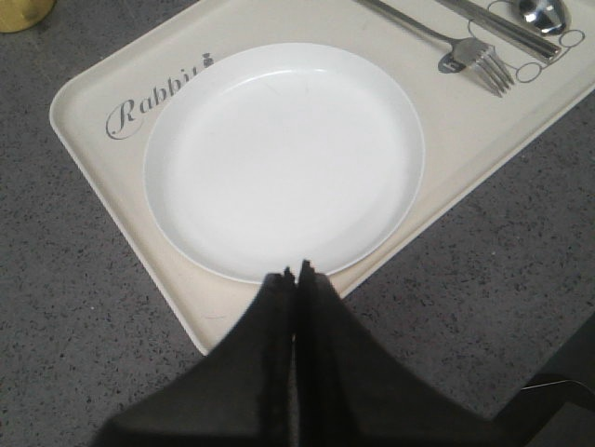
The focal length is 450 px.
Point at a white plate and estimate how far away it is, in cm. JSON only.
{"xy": [284, 158], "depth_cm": 31.7}
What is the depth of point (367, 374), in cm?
7.3
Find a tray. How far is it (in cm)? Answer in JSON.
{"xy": [104, 112], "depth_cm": 35.6}
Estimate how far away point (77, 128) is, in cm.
35.1
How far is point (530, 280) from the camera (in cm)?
26.6
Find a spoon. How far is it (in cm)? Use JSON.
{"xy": [548, 16], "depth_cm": 34.6}
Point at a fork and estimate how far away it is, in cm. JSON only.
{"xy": [471, 51], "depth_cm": 32.8}
